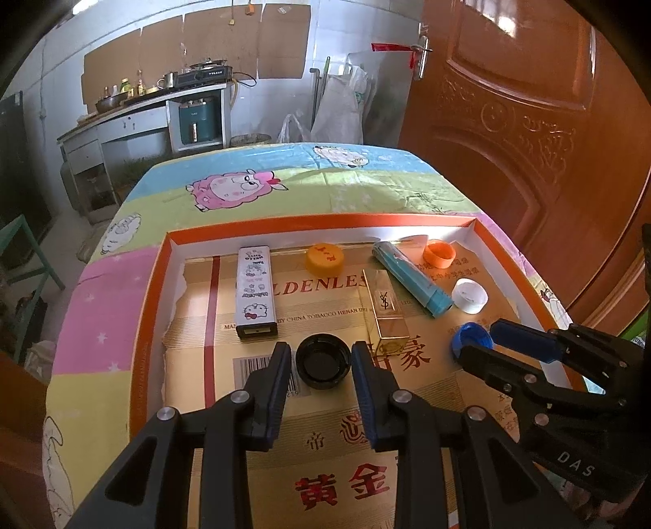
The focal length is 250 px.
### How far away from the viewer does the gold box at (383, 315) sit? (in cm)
Close to 14.3 centimetres.

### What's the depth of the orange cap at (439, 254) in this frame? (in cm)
I'd say 21.2 centimetres.

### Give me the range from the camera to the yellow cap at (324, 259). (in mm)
Roughly 187 millimetres from the viewpoint.

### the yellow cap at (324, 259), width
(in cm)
2.8 centimetres or so.

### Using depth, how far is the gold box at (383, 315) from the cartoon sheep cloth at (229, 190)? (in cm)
24.3 centimetres or so.

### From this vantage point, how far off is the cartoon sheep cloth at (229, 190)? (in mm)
Looks like 278 millimetres.

